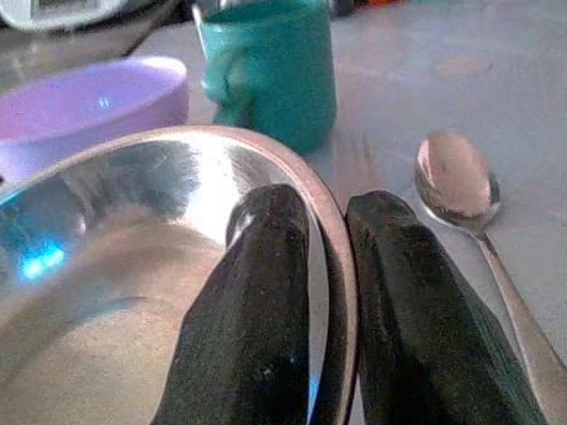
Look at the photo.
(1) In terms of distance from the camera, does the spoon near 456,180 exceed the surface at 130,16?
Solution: no
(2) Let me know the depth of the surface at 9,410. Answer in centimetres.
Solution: 15.3 centimetres
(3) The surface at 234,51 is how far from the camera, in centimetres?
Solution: 26.2 centimetres
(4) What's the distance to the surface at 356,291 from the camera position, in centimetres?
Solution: 8.2 centimetres
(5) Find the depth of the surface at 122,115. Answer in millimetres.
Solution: 259 millimetres
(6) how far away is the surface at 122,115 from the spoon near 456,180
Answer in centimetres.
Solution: 17.5 centimetres
